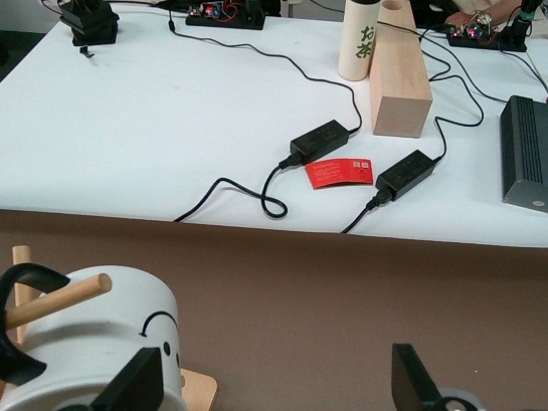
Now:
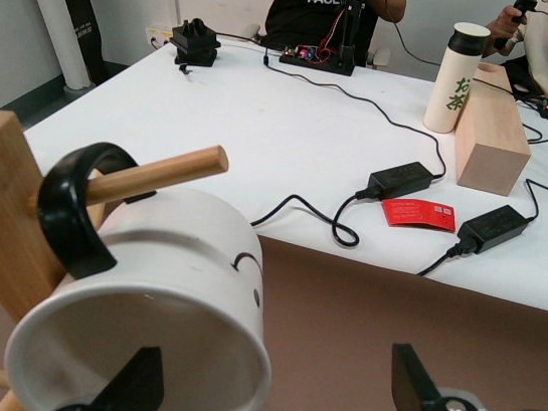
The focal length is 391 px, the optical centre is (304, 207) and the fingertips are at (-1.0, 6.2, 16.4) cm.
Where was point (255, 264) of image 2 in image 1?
[166, 316]
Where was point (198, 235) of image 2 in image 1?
[109, 318]
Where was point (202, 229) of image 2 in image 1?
[111, 310]
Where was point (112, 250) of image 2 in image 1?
[40, 355]
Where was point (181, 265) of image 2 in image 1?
[97, 353]
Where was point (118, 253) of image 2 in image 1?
[46, 356]
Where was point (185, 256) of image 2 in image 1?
[99, 343]
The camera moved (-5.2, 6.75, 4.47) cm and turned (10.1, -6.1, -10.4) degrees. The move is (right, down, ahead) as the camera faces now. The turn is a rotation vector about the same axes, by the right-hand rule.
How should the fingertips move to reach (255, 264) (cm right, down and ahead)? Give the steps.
In image 1: (166, 316)
Lens distortion: small
Without the rotation = (166, 316) rotated by (-10.1, 6.1, 10.4) degrees = (180, 365)
Disparity in y = 365 - 264 = 101 px
Pixels from centre = 365 - 207 = 158 px
Depth = (focal length * move down - pixels from centre * move ahead) / disparity = (391 * 6.75 - 158 * 4.47) / 101 = (2639.25 - 706.26) / 101 = 1932.99 / 101 = 19.1 cm
Right of the camera = (x - centre x) * depth / focal length = (255 - 304) * 19.1 / 391 = -2.4 cm
Down from the camera = (y - centre y) * depth / focal length = (264 - 207) * 19.1 / 391 = 2.8 cm
Offset = (right, down, depth) - fingertips = (-2.4, 2.8, 19.1) - (-1.0, 6.2, 16.4) = (-1.4, -3.4, 2.7) cm
Is that point where the fingertips would close? no
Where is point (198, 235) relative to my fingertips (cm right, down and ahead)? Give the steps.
In image 1: (109, 318)
Lens distortion: small
Without the rotation = (109, 318) rotated by (-10.1, 6.1, 10.4) degrees = (126, 354)
Disparity in y = 354 - 235 = 119 px
Pixels from centre = 354 - 207 = 147 px
Depth = (focal length * move down - pixels from centre * move ahead) / disparity = (391 * 6.75 - 147 * 4.47) / 119 = (2639.25 - 657.09) / 119 = 1982.16 / 119 = 16.7 cm
Right of the camera = (x - centre x) * depth / focal length = (198 - 304) * 16.7 / 391 = -4.5 cm
Down from the camera = (y - centre y) * depth / focal length = (235 - 207) * 16.7 / 391 = 1.2 cm
Offset = (right, down, depth) - fingertips = (-4.5, 1.2, 16.7) - (-1.0, 6.2, 16.4) = (-3.5, -5.0, 0.3) cm
Is that point where the fingertips would close? no
